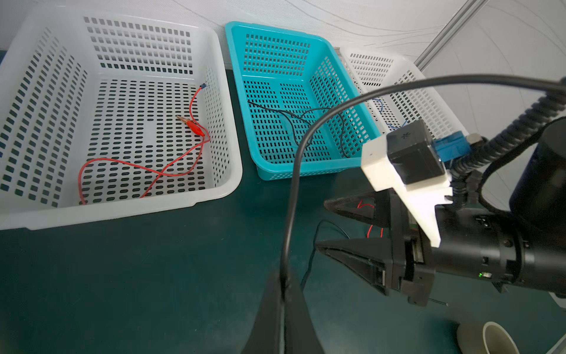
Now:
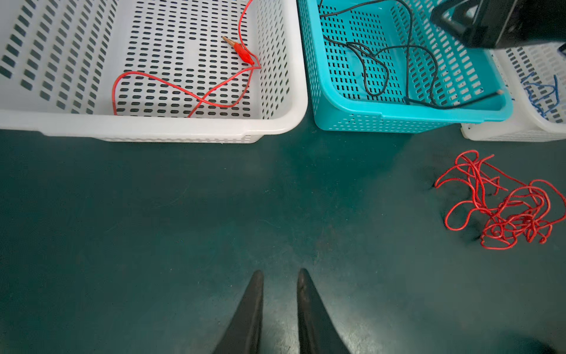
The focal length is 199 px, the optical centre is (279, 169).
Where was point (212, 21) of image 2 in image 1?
[167, 103]
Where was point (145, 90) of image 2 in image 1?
[108, 169]
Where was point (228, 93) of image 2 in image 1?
[184, 161]
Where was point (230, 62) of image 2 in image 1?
[185, 135]
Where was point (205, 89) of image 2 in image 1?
[163, 161]
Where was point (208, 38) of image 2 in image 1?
[164, 118]
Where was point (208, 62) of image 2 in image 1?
[165, 138]
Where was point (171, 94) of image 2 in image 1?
[132, 169]
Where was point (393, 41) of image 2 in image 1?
[314, 104]
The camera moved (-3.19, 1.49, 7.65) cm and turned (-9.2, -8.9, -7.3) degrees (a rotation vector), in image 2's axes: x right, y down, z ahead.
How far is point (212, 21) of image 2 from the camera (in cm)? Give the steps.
Same point in image 1: (167, 103)
Lens distortion: small, but non-square pixels can throw off triangulation
Depth: about 32.6 cm
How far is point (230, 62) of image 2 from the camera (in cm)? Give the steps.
Same point in image 1: (185, 135)
Lens distortion: small, but non-square pixels can throw off triangulation
Depth: about 30.8 cm
